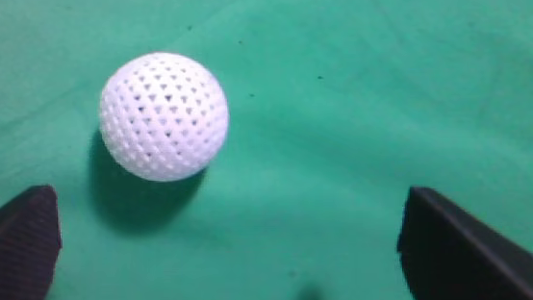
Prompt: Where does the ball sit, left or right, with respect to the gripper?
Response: left

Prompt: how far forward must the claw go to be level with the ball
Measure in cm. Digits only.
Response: 1.7

